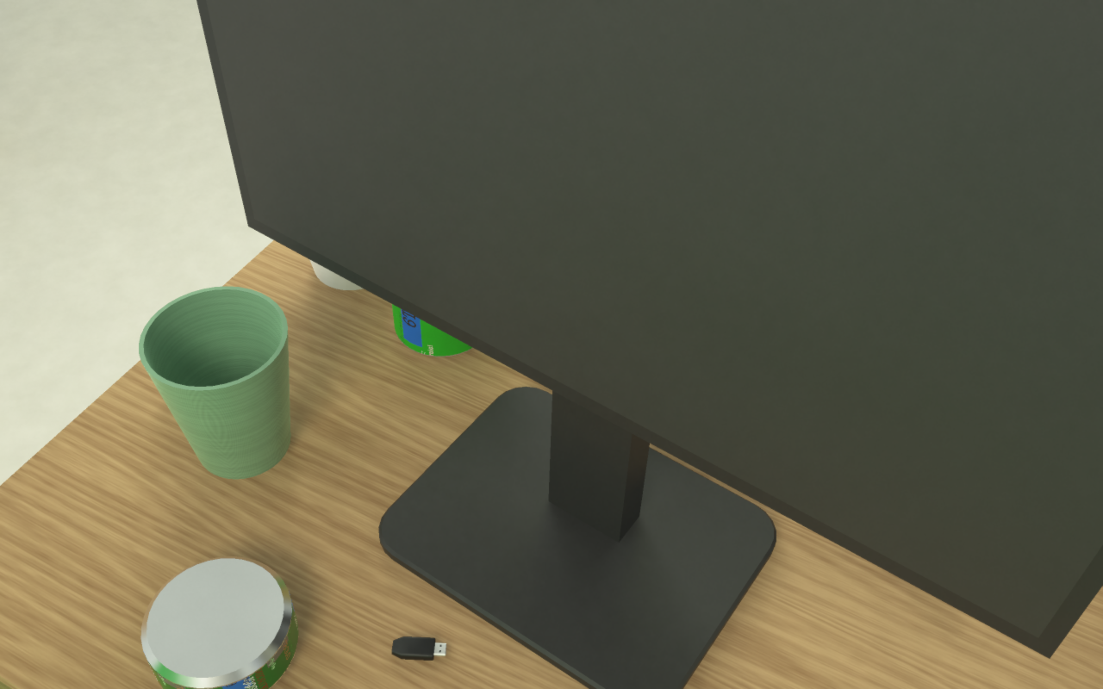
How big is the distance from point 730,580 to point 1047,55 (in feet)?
1.359

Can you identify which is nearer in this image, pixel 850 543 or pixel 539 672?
pixel 850 543

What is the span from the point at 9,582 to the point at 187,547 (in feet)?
0.353

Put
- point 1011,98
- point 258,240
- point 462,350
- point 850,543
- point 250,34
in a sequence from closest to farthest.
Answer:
point 1011,98
point 850,543
point 250,34
point 462,350
point 258,240

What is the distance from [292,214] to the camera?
0.677 metres

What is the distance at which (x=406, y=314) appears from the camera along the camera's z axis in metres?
0.797

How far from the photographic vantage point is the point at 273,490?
0.736 m

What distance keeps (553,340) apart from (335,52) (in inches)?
7.37

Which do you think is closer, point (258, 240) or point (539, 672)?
point (539, 672)

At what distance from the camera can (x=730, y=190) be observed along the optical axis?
1.509 feet

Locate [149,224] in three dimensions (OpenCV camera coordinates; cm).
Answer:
(-82.3, -24.6, 225.0)

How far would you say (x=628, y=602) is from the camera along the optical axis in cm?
67.2

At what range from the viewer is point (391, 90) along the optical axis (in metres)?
0.550

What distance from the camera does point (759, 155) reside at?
1.443 feet

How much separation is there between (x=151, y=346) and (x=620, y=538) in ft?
1.051

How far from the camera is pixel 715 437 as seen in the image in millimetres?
564

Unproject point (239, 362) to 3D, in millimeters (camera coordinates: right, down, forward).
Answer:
(-214, 12, 754)
